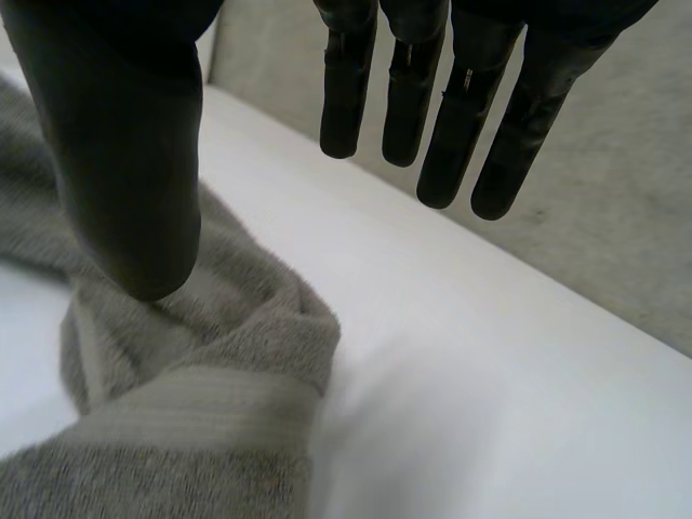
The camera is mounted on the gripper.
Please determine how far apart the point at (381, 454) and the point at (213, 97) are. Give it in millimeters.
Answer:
817 millimeters
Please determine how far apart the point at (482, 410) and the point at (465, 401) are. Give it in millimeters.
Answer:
15 millimeters
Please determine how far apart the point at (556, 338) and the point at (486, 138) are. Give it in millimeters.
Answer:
324 millimeters
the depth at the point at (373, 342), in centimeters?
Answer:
37.5 centimeters
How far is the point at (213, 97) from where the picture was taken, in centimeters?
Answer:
88.7 centimeters
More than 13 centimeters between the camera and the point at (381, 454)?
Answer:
Yes
